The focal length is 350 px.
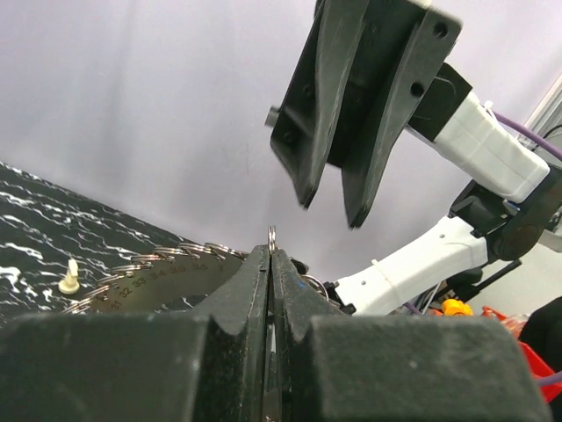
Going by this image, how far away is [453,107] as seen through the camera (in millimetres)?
295

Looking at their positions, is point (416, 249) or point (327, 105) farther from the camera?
point (416, 249)

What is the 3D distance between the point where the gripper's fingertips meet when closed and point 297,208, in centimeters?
55.3

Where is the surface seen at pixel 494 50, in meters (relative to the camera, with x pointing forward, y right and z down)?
(0.589, 0.382, -0.283)

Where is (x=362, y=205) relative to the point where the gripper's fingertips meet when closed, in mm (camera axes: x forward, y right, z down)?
(6, 41, -22)

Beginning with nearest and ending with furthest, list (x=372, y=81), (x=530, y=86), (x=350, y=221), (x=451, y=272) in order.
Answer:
(x=350, y=221) < (x=372, y=81) < (x=451, y=272) < (x=530, y=86)

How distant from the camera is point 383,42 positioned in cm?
19.1

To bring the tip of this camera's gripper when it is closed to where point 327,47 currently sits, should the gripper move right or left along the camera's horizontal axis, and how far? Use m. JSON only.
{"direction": "right", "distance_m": 0.028}

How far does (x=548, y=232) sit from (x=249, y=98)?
0.667m

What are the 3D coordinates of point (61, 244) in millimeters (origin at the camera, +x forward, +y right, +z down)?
(534, -335, 49)

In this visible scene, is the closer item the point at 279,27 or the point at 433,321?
the point at 433,321

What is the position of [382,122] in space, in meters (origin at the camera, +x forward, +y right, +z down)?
(0.171, 0.054, -0.045)

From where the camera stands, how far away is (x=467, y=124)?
327mm

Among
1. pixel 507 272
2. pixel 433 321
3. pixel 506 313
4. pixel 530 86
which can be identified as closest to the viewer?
pixel 433 321

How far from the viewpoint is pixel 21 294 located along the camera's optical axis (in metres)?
0.429

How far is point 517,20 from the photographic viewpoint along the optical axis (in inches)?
22.49

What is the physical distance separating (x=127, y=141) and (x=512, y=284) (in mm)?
2494

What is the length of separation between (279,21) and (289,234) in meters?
0.394

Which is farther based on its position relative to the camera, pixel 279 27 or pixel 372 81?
pixel 279 27

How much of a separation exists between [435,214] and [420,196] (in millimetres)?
53

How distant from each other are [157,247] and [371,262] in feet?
1.442

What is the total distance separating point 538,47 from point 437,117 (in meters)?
0.478

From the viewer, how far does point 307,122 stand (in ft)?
0.636

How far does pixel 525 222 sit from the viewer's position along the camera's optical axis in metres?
0.405

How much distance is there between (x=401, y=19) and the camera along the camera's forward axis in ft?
0.607

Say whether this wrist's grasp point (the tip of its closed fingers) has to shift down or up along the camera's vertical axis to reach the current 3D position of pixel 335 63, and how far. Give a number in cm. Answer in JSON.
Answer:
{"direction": "up", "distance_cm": 9.3}

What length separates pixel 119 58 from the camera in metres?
0.602
